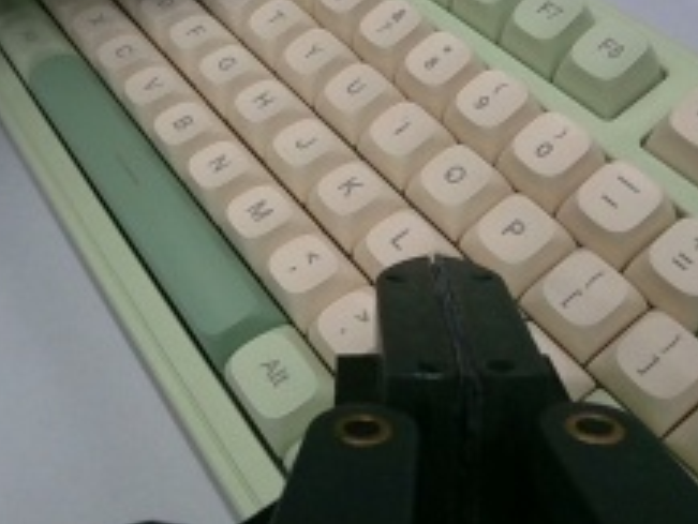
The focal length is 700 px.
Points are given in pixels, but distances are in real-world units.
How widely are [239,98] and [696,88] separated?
107mm

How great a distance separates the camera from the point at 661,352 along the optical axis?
123mm

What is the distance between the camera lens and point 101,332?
0.18 meters

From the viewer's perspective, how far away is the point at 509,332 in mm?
80

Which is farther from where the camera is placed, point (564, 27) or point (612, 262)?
point (564, 27)

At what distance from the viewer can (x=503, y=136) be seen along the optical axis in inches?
6.10

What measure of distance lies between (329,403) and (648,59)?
0.10 metres

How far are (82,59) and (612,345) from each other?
0.17m

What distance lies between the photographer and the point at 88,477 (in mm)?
163

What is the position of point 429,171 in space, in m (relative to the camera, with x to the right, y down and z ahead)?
(0.018, -0.020, 0.155)

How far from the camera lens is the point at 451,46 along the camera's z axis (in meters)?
0.17

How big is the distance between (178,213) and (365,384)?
0.10 m

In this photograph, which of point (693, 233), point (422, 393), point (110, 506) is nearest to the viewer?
point (422, 393)

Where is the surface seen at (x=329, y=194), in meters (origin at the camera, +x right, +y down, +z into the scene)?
(-0.004, -0.015, 0.158)

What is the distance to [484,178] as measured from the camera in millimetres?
150

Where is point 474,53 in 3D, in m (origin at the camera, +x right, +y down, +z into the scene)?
(0.030, -0.050, 0.166)

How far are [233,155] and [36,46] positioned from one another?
0.09 metres

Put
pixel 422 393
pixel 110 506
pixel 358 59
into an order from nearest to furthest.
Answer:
pixel 422 393, pixel 110 506, pixel 358 59

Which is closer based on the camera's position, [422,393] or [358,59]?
[422,393]

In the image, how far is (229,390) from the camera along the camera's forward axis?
145 millimetres

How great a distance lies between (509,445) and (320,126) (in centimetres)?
11.2

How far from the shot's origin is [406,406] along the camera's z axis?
75 mm
